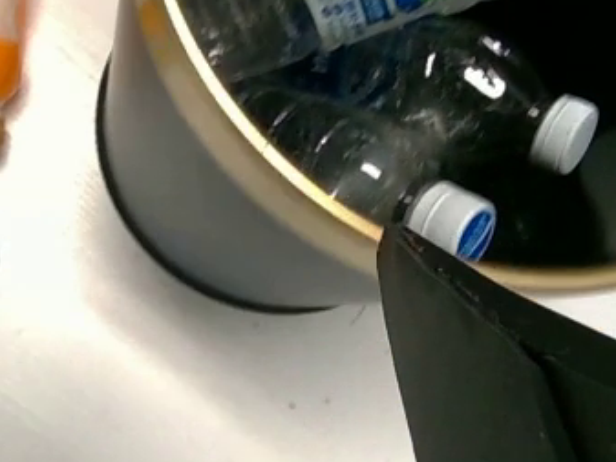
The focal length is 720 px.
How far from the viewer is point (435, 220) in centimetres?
27.4

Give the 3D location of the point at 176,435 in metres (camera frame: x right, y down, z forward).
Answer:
(-0.077, 0.118, 0.418)

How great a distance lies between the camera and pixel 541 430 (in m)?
0.084

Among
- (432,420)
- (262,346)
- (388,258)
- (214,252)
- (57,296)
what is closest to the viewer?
(432,420)

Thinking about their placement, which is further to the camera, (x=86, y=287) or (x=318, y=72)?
(x=86, y=287)

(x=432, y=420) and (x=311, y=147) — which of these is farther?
(x=311, y=147)

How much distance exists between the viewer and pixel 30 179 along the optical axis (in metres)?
0.408

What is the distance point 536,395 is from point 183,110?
13.5 cm

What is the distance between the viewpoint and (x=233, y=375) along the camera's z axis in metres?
0.432

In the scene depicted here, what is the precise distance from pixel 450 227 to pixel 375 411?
0.216 metres

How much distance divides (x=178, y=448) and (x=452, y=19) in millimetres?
277

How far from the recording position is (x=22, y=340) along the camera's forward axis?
398mm

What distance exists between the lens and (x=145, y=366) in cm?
41.7

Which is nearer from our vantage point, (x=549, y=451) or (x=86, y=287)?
(x=549, y=451)

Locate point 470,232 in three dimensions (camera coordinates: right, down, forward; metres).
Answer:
(0.059, 0.000, 0.273)

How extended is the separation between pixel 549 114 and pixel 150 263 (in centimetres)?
23.5

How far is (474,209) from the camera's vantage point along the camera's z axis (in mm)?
271

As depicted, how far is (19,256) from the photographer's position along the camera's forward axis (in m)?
0.402

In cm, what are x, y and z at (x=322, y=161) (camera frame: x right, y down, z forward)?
(0.6, -3.0, 30.4)

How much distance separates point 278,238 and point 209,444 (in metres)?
0.237

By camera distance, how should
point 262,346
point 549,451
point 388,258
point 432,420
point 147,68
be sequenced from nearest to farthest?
point 549,451 → point 432,420 → point 388,258 → point 147,68 → point 262,346

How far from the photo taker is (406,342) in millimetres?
138

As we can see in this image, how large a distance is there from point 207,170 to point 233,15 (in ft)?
0.371
